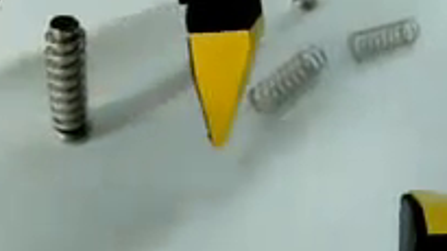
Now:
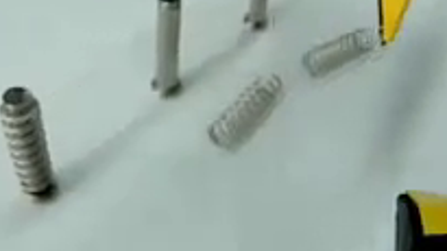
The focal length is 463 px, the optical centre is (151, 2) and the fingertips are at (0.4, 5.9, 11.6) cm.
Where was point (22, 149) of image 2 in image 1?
[62, 80]
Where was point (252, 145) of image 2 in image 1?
[292, 116]
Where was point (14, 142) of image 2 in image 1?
[54, 72]
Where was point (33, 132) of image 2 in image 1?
[76, 63]
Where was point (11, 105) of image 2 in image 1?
[59, 32]
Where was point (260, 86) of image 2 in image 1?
[304, 59]
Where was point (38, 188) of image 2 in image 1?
[70, 127]
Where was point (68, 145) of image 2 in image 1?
[107, 90]
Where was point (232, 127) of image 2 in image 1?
[273, 95]
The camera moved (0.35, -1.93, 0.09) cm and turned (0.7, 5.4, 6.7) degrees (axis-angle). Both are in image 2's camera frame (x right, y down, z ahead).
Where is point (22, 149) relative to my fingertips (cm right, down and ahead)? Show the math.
In image 1: (62, 80)
Lens distortion: too large to triangulate
Estimated depth ≈ 16.7 cm
Right of the camera ≈ -5.0 cm
Down from the camera ≈ 5.7 cm
Offset = (right, down, depth) - fingertips = (-5.0, 5.7, 16.7) - (0.4, 5.9, 11.6) = (-5.4, -0.2, 5.1) cm
Would the fingertips close on that exact spot? no
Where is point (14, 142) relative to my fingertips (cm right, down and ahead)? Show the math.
In image 1: (54, 72)
Lens distortion: too large to triangulate
Estimated depth ≈ 16.6 cm
Right of the camera ≈ -5.3 cm
Down from the camera ≈ 5.4 cm
Offset = (right, down, depth) - fingertips = (-5.3, 5.4, 16.6) - (0.4, 5.9, 11.6) = (-5.7, -0.5, 5.0) cm
Would the fingertips close on that exact spot? no
